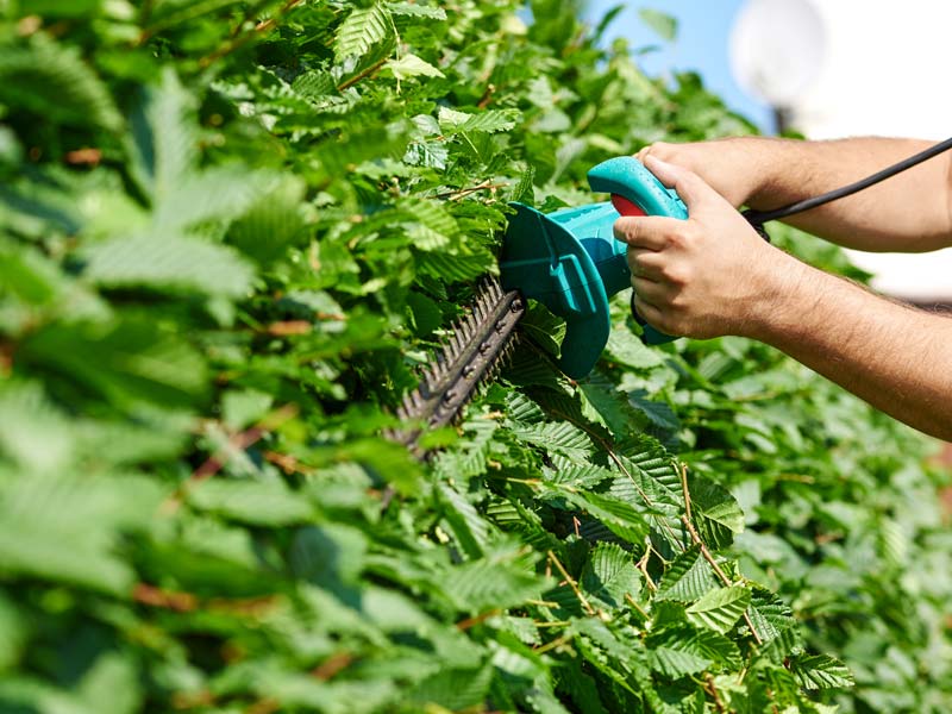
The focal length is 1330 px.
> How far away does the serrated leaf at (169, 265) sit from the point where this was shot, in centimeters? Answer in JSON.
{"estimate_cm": 66.2}
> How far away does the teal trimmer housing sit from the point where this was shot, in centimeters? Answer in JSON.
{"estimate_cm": 94.8}
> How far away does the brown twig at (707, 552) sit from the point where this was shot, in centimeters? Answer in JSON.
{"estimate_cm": 97.1}
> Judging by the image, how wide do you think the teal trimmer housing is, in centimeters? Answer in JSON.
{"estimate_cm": 16.1}
